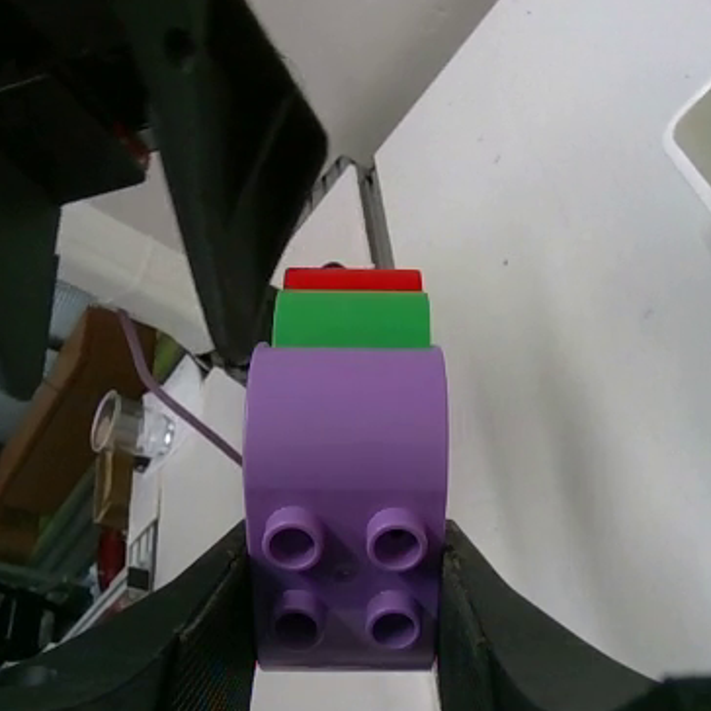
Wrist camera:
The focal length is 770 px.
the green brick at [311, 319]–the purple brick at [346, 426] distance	42 millimeters
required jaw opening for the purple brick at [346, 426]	31 millimeters
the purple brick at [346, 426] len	54 millimeters
